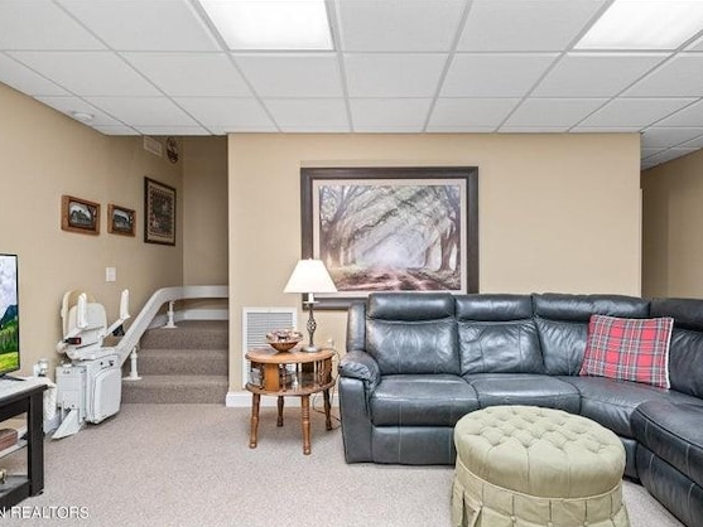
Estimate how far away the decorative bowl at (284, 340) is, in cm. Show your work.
Opposite edges: (266, 340), (303, 338)
Actual span ≈ 26.7 cm
Span in pixels = √((303 - 266)² + (340 - 338)²) = 37 px
Focal length ≈ 410 px
Distance = focal length · actual span / span in pixels = 410 · 26.7 / 37 = 295.9 cm
